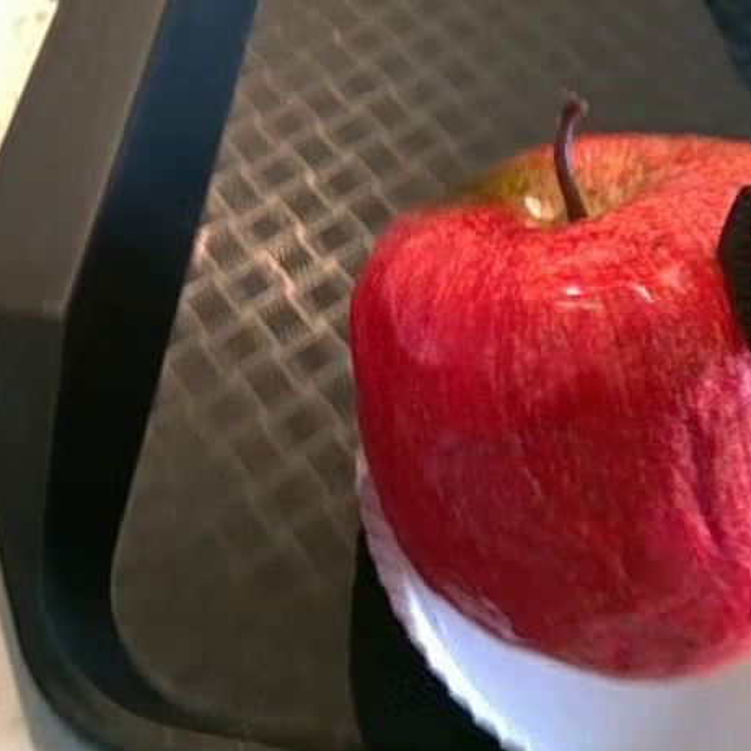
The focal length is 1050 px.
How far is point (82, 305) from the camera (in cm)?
19.7
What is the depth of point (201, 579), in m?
0.199
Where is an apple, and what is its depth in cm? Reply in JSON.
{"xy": [572, 434], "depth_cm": 13.4}
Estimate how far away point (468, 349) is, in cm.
14.1
